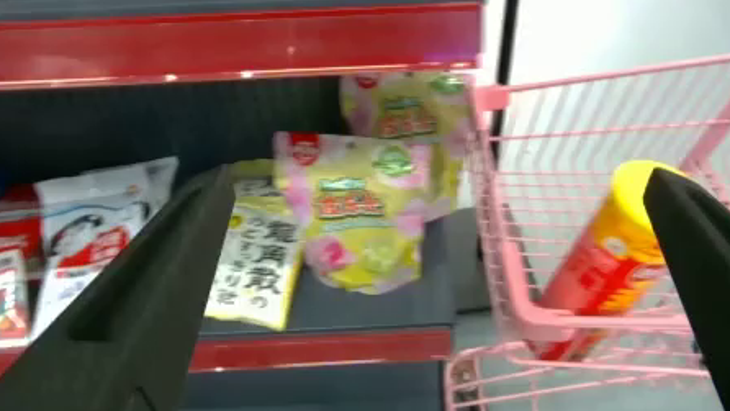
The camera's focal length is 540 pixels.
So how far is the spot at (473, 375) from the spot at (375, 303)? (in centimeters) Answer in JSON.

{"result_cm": 45.8}

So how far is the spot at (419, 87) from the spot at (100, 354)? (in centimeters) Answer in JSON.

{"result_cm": 62.5}

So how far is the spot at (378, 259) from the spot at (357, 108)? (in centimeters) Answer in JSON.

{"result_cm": 19.8}

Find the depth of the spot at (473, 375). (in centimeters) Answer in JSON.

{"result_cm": 102.5}

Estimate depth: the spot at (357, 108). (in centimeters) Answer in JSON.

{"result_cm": 69.5}

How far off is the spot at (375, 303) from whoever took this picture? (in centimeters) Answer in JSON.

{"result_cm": 66.5}

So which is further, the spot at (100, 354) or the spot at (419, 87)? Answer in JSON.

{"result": "spot at (419, 87)"}

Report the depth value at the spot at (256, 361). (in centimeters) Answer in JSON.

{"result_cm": 66.8}

